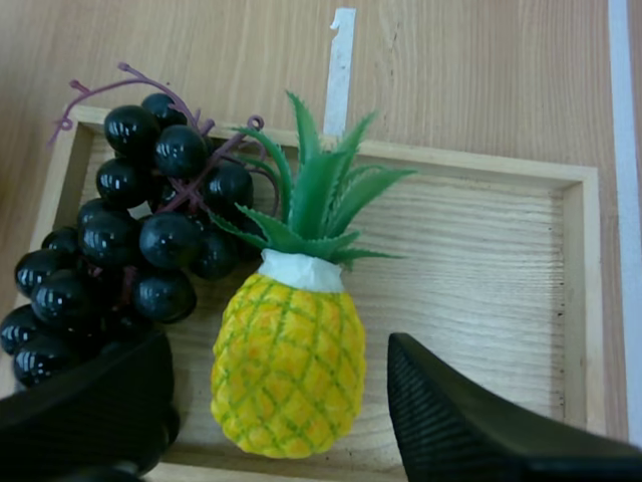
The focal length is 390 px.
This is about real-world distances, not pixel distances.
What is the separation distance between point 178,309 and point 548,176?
0.178 m

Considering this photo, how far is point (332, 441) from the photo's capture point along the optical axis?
0.137m

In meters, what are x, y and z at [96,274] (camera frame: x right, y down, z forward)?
(-0.085, 0.011, 0.145)

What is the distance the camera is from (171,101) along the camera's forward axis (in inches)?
6.56

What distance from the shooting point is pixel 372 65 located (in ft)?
0.719

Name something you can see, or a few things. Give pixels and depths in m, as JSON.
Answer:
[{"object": "pineapple", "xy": [289, 372], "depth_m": 0.128}]

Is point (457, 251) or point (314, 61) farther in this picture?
point (314, 61)

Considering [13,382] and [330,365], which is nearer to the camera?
[330,365]

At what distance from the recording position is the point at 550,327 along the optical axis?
19.0cm

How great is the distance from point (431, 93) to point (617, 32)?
0.394 ft

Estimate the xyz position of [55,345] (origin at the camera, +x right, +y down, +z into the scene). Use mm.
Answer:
(-90, 34, 129)

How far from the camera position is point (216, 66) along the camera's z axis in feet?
0.709

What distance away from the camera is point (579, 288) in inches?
7.15

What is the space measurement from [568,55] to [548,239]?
0.376 feet

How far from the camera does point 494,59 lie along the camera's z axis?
0.222 m

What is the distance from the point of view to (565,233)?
19.5 centimetres

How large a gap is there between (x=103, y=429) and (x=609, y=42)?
30.4cm
